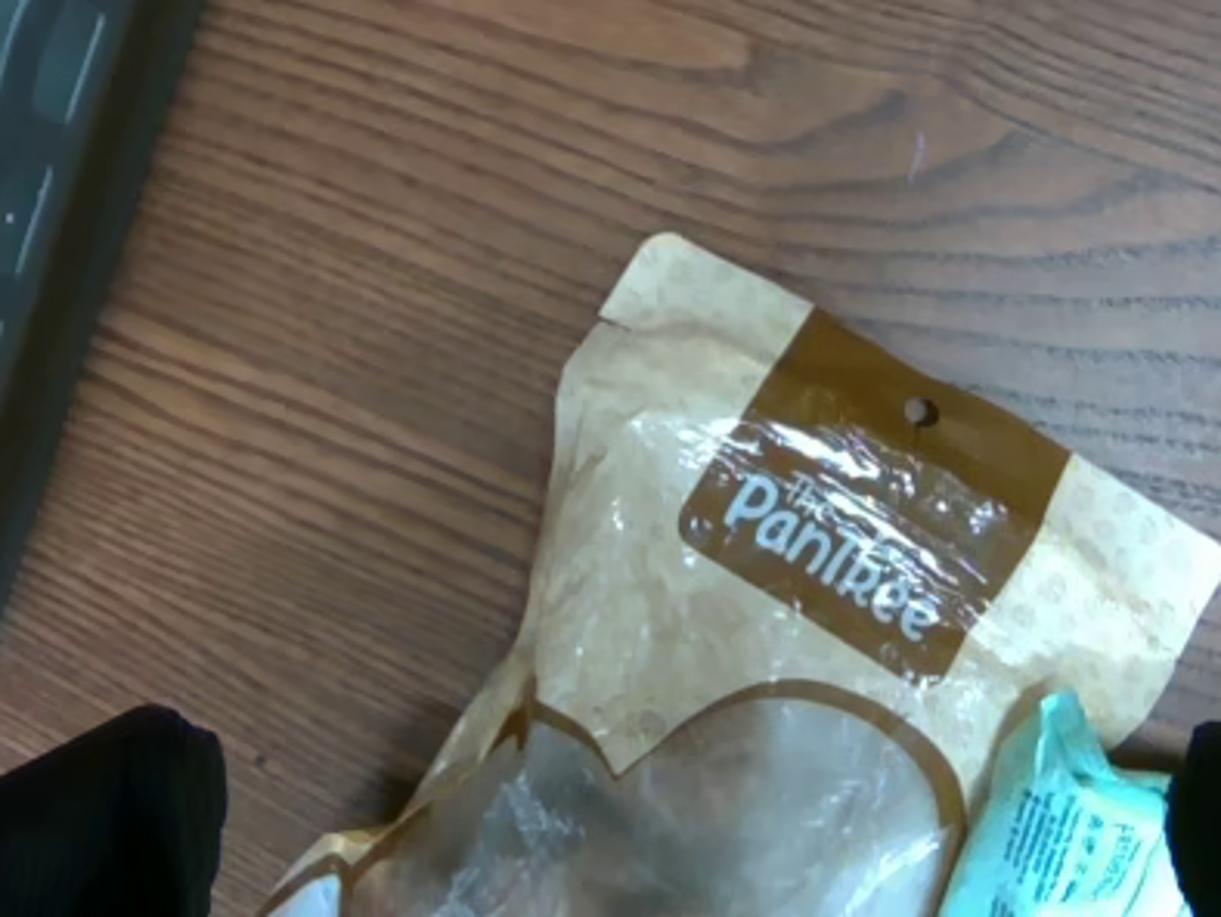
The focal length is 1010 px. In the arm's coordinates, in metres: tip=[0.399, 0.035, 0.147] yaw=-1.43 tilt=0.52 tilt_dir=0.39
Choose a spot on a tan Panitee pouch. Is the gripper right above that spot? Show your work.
Tan Panitee pouch: at (844, 565)
Where the gripper would land: (757, 590)
Error right in the picture ≈ 0.019 m
Error up in the picture ≈ 0.005 m
Picture right, in the arm's axes = (cos(yaw), sin(yaw)) = (cos(-1.43), sin(-1.43)) = (0.140, -0.990)
Picture up, in the arm's axes = (-sin(yaw), cos(yaw)) = (0.990, 0.140)
Move = error right * picture right + error up * picture up = 0.019 * (0.140, -0.990) + 0.005 * (0.990, 0.140) = (0.008, -0.018) m
Goal = tip + move = (0.399, 0.035) + (0.008, -0.018) = (0.407, 0.017) m
Length of the move = sqrt(0.008^2 + (-0.018)^2) = 0.01970 m
Lined up (within 0.02 m)? 0.01970 < 0.02, so yes
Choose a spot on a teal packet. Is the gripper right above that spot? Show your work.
Teal packet: at (1064, 893)
Where the gripper would land: (757, 590)
Error right in the picture ≈ 0.064 m
Error up in the picture ≈ -0.060 m
Picture right, in the arm's axes = (cos(yaw), sin(yaw)) = (cos(-1.43), sin(-1.43)) = (0.140, -0.990)
Picture up, in the arm's axes = (-sin(yaw), cos(yaw)) = (0.990, 0.140)
Move = error right * picture right + error up * picture up = 0.064 * (0.140, -0.990) + (-0.060) * (0.990, 0.140) = (-0.050, -0.072) m
Goal = tip + move = (0.399, 0.035) + (-0.050, -0.072) = (0.349, -0.037) m
Length of the move = sqrt((-0.050)^2 + (-0.072)^2) = 0.088 m
Lined up (within 0.02 m)? 0.088 >= 0.02, so no
